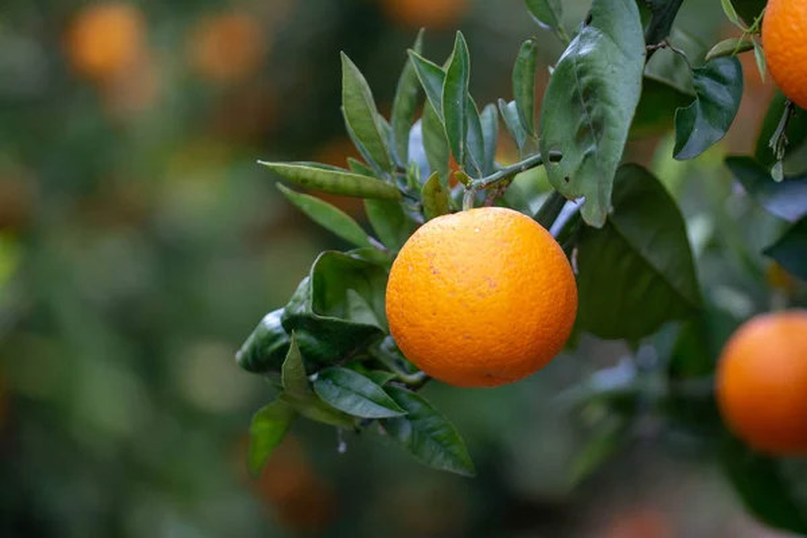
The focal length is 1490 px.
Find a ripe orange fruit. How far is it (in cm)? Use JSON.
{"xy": [480, 297], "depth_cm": 49.7}
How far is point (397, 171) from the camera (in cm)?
57.7
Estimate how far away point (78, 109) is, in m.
1.470
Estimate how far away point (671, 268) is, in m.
0.606
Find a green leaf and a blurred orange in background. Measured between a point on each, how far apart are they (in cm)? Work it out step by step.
Green leaf: at (636, 262), depth ~ 59.9 cm
Blurred orange in background: at (227, 47), depth ~ 160.0 cm
Offset in the image plane ~ 36.8 cm
Depth offset = 160.0 - 59.9 = 100.1 cm
Total distance = sqrt(offset in the image plane**2 + depth offset**2) = sqrt(36.8**2 + 100.1**2) = 106.7 cm
